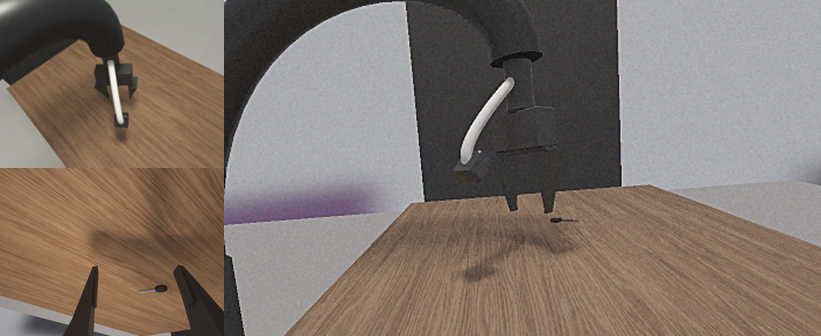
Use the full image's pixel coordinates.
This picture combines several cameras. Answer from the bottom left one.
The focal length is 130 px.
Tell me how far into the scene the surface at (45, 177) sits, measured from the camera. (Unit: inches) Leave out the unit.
5
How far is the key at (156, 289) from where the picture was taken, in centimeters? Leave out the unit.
24
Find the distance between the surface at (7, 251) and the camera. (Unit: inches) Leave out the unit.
8
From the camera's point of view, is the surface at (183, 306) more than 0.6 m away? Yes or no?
No.
